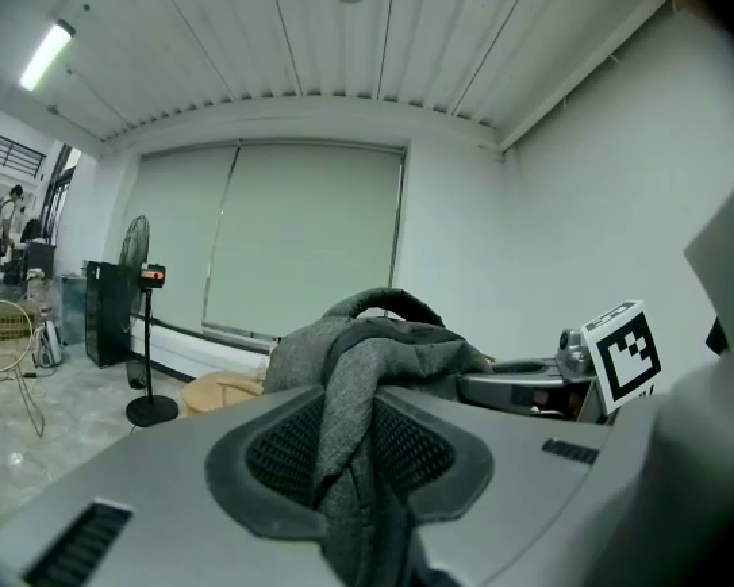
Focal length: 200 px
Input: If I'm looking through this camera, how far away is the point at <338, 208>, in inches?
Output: roughly 83.3 in
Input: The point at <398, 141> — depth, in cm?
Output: roughly 206.4 cm
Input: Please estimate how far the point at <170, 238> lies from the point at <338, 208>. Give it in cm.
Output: roughly 226.2 cm
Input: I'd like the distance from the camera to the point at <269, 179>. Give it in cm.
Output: roughly 204.7 cm
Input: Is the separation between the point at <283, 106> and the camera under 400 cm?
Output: yes
